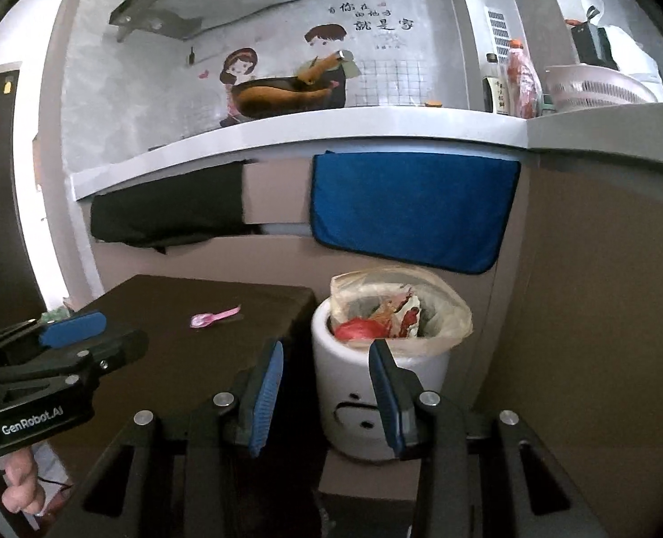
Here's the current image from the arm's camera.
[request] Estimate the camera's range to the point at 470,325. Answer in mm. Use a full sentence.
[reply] The point at 470,325 appears at a camera distance of 355 mm.
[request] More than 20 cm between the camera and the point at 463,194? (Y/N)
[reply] Y.
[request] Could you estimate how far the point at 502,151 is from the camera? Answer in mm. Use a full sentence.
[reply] The distance between the lens and the point at 502,151 is 385 mm.
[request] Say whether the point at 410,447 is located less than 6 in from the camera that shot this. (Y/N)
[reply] Y.
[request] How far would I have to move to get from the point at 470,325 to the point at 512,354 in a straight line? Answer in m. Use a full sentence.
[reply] The Euclidean distance from the point at 470,325 to the point at 512,354 measures 0.199 m.
